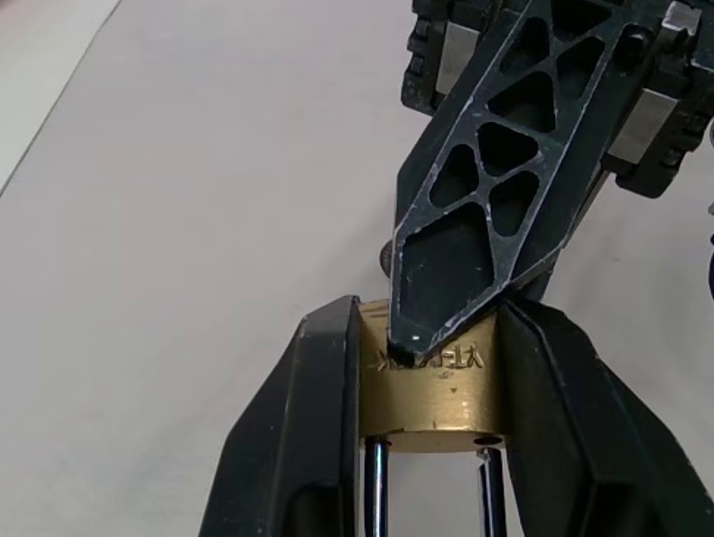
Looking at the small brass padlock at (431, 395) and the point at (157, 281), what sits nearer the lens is the small brass padlock at (431, 395).
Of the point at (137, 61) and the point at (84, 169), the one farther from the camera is the point at (137, 61).
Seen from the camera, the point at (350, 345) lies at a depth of 0.080m.
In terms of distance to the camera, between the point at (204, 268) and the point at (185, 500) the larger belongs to the point at (204, 268).
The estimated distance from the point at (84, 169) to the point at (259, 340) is 0.150m.
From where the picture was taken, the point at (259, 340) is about 0.230m away.
